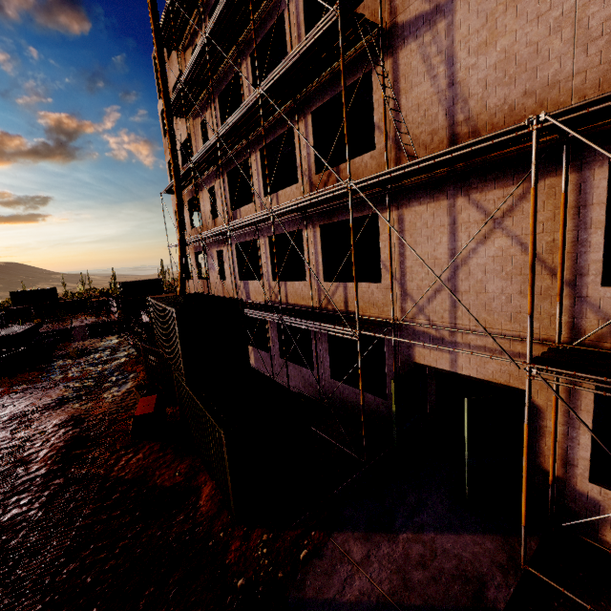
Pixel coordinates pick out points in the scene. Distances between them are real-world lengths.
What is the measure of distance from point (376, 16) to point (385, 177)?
17.2 feet

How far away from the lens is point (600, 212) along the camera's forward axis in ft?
18.0

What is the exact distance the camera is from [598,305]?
570cm

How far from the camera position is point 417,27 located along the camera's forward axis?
7559 millimetres

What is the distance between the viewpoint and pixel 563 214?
18.7 feet

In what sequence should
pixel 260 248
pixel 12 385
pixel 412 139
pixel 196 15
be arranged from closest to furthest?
1. pixel 412 139
2. pixel 260 248
3. pixel 196 15
4. pixel 12 385

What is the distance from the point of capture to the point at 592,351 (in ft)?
19.3

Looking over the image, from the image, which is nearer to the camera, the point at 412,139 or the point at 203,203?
the point at 412,139

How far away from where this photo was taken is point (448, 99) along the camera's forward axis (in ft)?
23.8

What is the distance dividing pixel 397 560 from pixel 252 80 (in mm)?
17781

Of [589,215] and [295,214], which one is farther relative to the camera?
[295,214]

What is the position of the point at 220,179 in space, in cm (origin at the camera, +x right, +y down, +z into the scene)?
(-499, -739, 1784)

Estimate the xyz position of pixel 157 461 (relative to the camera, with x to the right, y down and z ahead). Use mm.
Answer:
(-5174, 5441, 10648)

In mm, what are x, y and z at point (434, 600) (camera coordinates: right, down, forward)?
(2354, 5376, 5559)

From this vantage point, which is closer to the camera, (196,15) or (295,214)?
(295,214)

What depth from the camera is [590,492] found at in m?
6.24

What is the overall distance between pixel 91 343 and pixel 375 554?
3298 cm

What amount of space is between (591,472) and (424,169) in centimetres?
736

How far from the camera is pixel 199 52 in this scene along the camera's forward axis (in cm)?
1420

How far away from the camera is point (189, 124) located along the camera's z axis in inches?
803

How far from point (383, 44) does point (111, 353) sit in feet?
92.5

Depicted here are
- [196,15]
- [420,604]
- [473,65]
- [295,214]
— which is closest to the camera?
[420,604]

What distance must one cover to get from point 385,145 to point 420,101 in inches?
49.5
